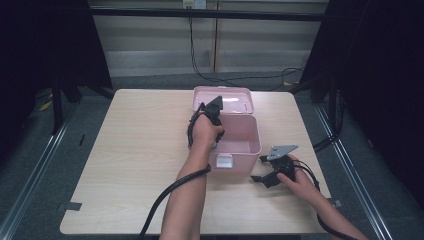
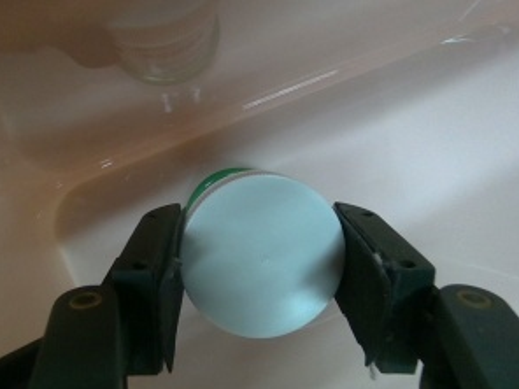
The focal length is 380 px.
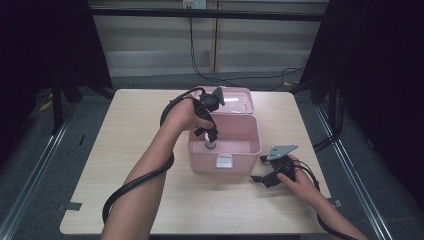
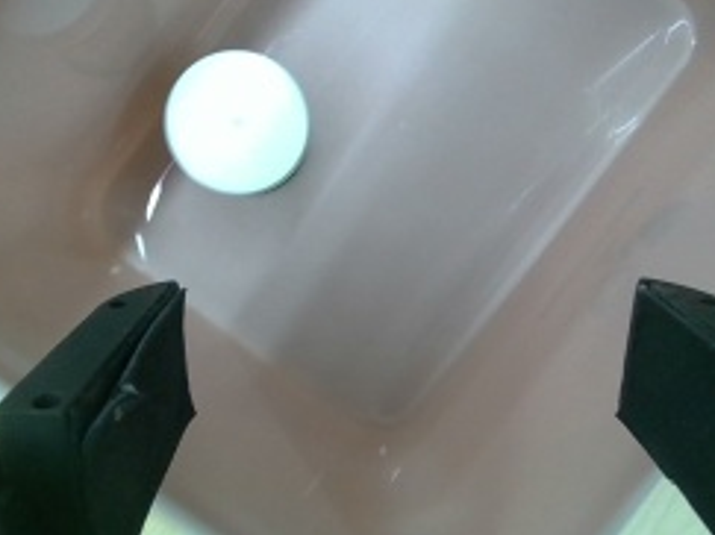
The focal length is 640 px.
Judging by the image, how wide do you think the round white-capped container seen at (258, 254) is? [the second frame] approx. 40 mm
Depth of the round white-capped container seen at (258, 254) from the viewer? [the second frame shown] approx. 91 mm
